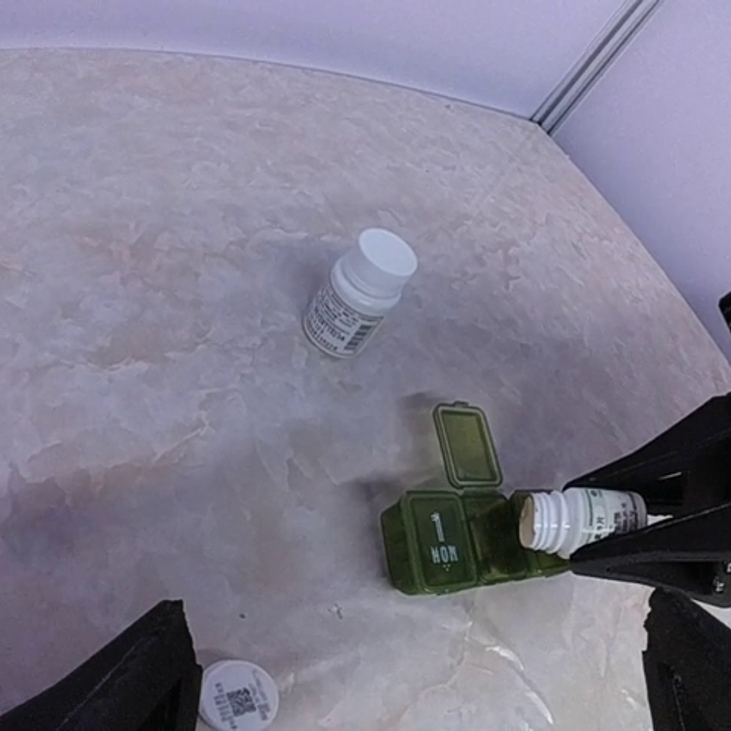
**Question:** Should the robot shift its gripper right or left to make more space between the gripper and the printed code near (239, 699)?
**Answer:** right

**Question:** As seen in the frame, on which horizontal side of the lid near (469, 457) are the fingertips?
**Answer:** left

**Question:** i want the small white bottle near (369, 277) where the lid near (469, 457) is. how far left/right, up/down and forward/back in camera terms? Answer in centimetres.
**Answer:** 4.3 right, 7.7 down, 1.4 forward

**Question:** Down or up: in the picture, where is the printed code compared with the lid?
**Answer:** down

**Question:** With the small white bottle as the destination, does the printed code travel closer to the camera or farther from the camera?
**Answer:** farther

